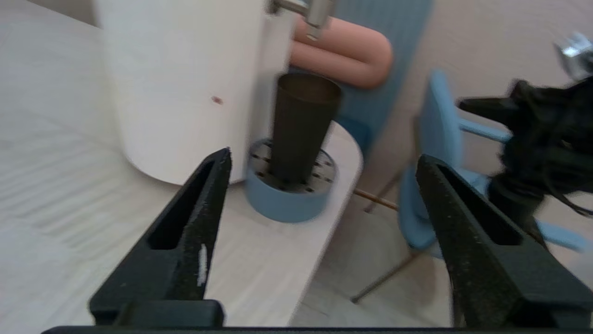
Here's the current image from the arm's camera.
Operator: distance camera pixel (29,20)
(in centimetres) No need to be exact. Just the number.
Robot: 75
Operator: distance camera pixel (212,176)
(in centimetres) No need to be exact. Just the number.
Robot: 11
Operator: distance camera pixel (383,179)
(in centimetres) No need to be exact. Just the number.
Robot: 155
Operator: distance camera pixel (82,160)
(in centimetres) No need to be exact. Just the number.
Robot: 42
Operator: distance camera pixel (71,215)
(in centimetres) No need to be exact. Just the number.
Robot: 34
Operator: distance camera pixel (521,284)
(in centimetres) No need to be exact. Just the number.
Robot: 7
